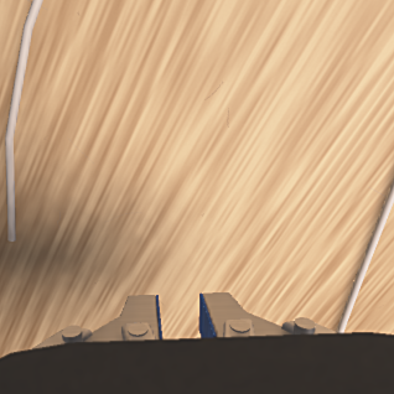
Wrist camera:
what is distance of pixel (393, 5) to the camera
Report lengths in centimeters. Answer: Approx. 14.3 centimeters.
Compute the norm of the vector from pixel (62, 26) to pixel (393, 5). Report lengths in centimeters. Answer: Approx. 12.1 centimeters.
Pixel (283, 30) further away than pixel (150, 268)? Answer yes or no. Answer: No.
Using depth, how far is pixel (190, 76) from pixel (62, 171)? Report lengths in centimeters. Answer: Approx. 6.6 centimeters.
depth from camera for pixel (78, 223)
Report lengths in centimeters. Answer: Approx. 15.3 centimeters.
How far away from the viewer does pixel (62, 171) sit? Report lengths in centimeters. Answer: Approx. 14.6 centimeters.
